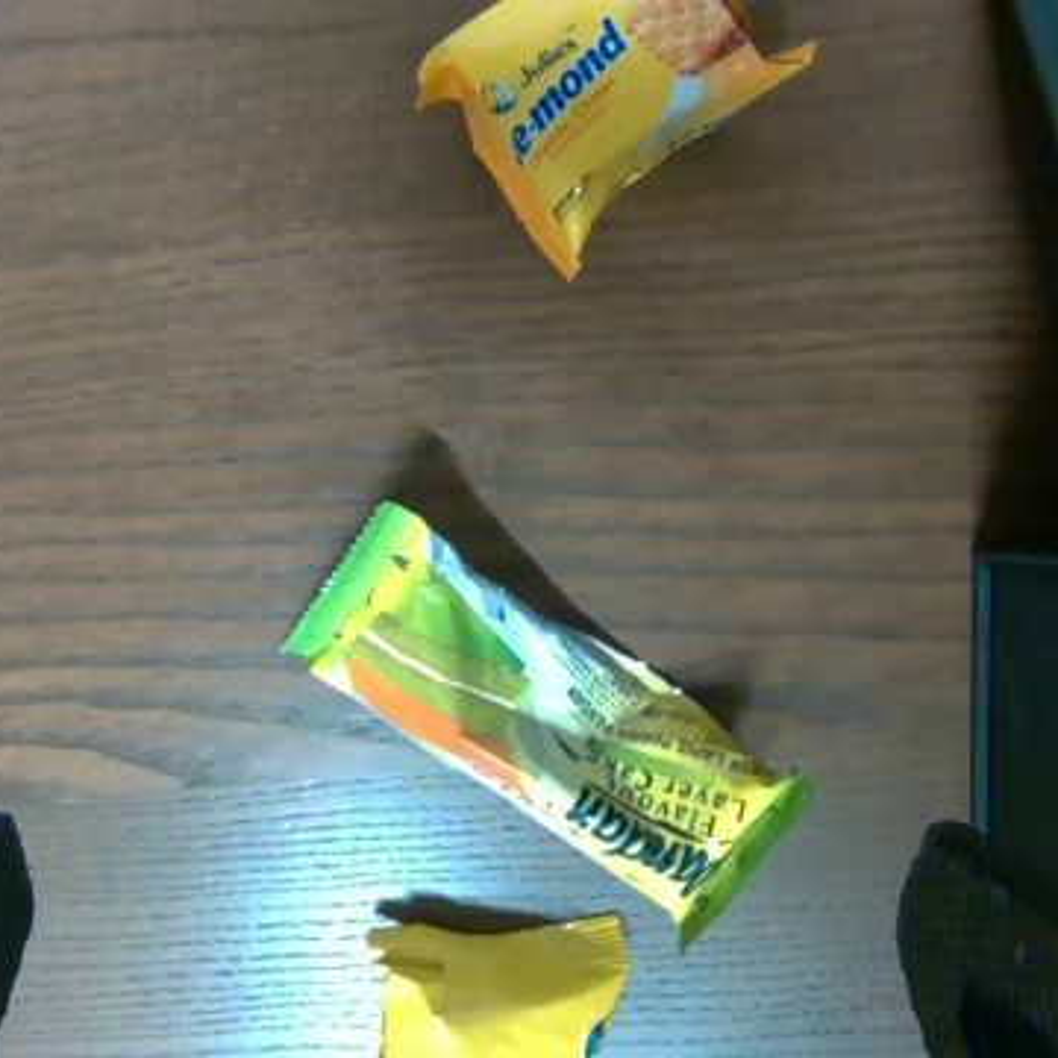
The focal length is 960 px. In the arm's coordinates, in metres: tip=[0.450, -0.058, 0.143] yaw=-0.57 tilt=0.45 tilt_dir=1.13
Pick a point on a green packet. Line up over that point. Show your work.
Green packet: pixel (539, 709)
Where the gripper would land: (486, 673)
Error right in the picture ≈ 0.013 m
Error up in the picture ≈ -0.009 m
Picture right, in the arm's axes = (cos(yaw), sin(yaw)) = (cos(-0.57), sin(-0.57)) = (0.842, -0.540)
Picture up, in the arm's axes = (-sin(yaw), cos(yaw)) = (0.540, 0.842)
Move = error right × picture right + error up × picture up = 0.013 × (0.842, -0.540) + (-0.009) × (0.540, 0.842) = (0.006, -0.015) m
Target = tip + move = (0.450, -0.058) + (0.006, -0.015) = (0.456, -0.073) m
Distance to move = √(0.006² + (-0.015)²) = 0.016 m
Already lined up (within 0.02 m)? 0.016 < 0.02, so yes
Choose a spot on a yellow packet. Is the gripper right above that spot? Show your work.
Yellow packet: pixel (492, 997)
Where the gripper would land: (486, 673)
Error right in the picture ≈ 0.002 m
Error up in the picture ≈ -0.079 m
Picture right, in the arm's axes = (cos(yaw), sin(yaw)) = (cos(-0.57), sin(-0.57)) = (0.842, -0.540)
Picture up, in the arm's axes = (-sin(yaw), cos(yaw)) = (0.540, 0.842)
Move = error right × picture right + error up × picture up = 0.002 × (0.842, -0.540) + (-0.079) × (0.540, 0.842) = (-0.041, -0.068) m
Target = tip + move = (0.450, -0.058) + (-0.041, -0.068) = (0.409, -0.126) m
Distance to move = √((-0.041)² + (-0.068)²) = 0.079 m
Lined up (within 0.02 m)? 0.079 ≥ 0.02, so no
